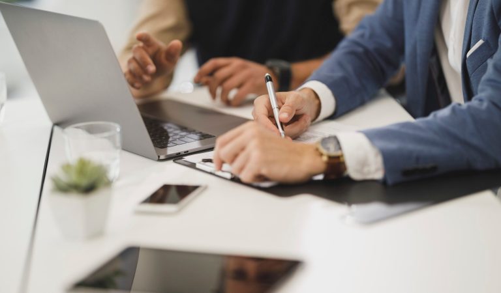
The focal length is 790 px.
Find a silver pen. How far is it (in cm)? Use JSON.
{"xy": [274, 103], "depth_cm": 137.2}
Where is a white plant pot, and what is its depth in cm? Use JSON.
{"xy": [81, 213], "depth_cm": 101.2}
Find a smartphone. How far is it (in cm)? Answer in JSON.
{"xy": [169, 198], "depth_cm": 114.0}
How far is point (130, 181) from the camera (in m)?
1.220
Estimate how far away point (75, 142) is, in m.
1.185
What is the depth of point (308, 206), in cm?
112.3
